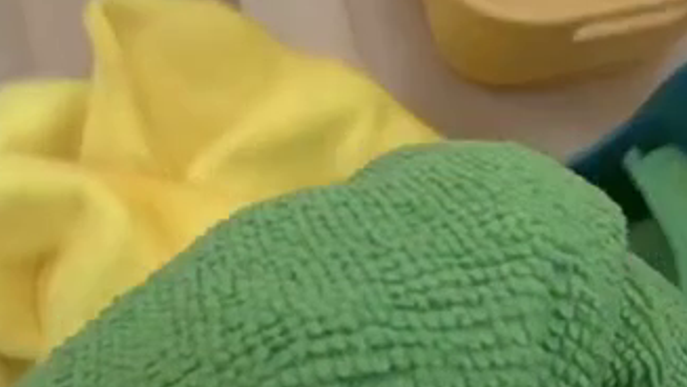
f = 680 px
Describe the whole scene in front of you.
A bumpy green cloth fills much of the foreground, with a crumpled, smoother yellow cloth behind it to the left. Part of a yellow-orange object with rounded corners sits on a pale surface at the top right. Something dark blue and a lighter green piece show at the right edge.
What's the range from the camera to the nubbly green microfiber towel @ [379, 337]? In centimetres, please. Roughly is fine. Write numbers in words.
seven centimetres
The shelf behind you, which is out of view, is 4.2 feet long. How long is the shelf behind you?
4.2 feet
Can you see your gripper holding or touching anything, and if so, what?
It's not clear from this view
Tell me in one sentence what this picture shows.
A close-up of a textured green cloth in front of a smooth yellow cloth, with part of a yellow-orange object behind them on a pale surface.
